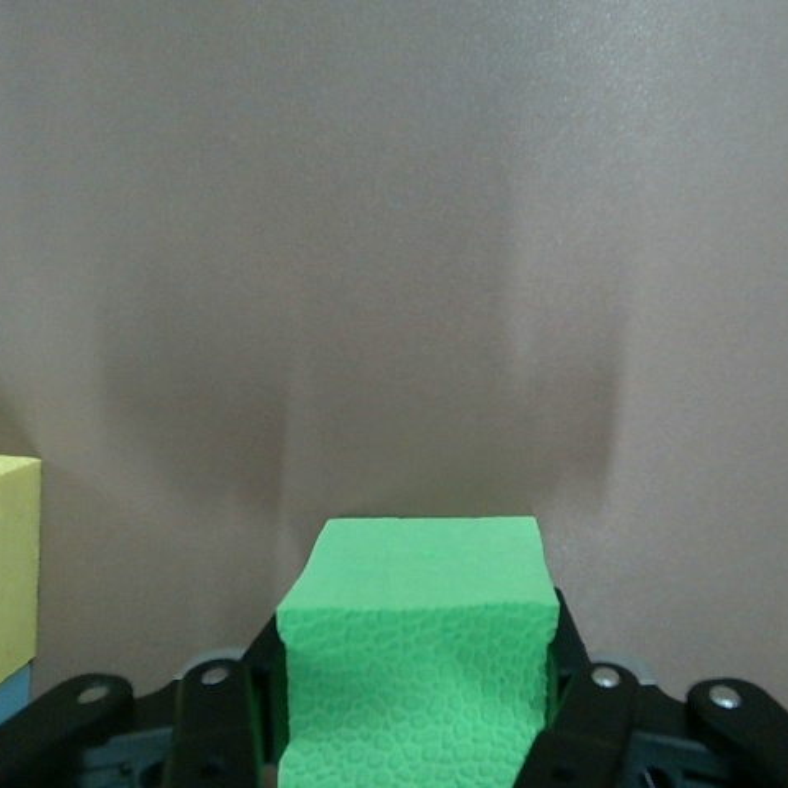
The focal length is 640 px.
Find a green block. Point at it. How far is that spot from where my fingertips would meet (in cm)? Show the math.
Where the fingertips would meet: at (426, 641), depth ≈ 16.4 cm
Green block: at (419, 623), depth ≈ 13.0 cm
Forward = object depth - fingertip depth = 13.0 - 16.4 = -3.4 cm
Right of the fingertips ≈ 0.1 cm
Down from the fingertips ≈ -1.7 cm
Total distance = √(forward² + right² + down²) = √((-3.4)² + 0.1² + (-1.7)²) = 3.8 cm
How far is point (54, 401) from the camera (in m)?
0.180
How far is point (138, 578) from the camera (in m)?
0.187
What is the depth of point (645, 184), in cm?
17.2
